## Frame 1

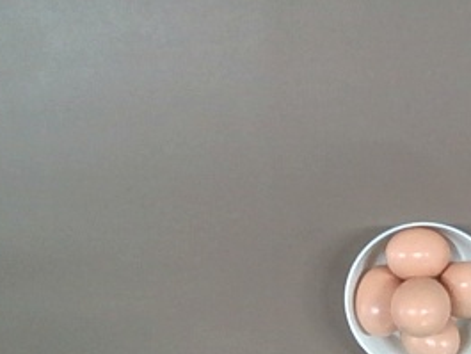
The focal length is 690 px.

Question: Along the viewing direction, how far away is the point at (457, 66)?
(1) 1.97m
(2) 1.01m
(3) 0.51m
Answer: 3

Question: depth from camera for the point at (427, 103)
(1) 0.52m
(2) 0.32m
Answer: 1

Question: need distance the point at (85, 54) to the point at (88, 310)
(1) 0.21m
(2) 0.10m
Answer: 1

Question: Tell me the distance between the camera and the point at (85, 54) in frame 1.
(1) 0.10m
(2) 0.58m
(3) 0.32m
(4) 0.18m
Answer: 2

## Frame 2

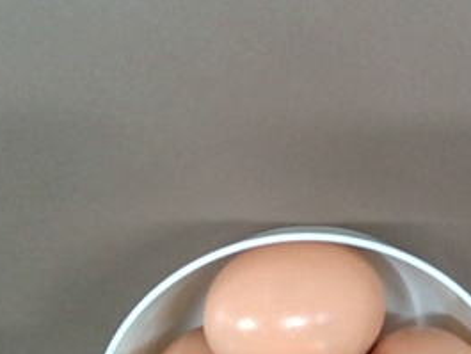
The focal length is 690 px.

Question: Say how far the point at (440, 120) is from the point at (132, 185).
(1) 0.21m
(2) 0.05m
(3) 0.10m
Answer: 3

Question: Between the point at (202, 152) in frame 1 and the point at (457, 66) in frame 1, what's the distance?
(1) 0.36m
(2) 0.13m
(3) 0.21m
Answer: 3

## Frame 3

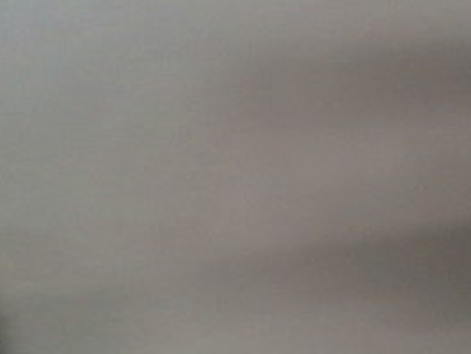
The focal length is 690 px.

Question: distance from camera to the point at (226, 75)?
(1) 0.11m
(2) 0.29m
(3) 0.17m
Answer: 2

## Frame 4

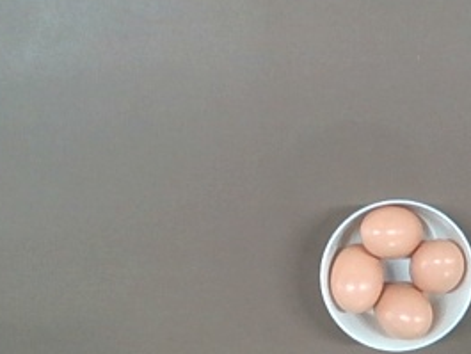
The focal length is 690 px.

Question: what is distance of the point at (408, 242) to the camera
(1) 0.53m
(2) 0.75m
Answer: 1

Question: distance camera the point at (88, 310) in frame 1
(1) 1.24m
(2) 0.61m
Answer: 2

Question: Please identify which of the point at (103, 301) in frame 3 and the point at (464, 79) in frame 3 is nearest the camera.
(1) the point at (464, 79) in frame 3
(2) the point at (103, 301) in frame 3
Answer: 1

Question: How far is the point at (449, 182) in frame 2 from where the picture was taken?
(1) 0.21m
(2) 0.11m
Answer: 1

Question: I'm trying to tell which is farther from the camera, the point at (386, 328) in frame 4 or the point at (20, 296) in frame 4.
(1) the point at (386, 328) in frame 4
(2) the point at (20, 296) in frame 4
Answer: 2

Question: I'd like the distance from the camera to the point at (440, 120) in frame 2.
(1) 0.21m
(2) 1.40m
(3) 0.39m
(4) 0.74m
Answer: 1

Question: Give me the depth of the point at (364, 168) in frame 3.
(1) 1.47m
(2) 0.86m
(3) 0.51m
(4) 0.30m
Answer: 4

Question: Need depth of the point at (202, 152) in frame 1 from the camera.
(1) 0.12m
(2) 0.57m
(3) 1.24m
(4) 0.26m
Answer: 2

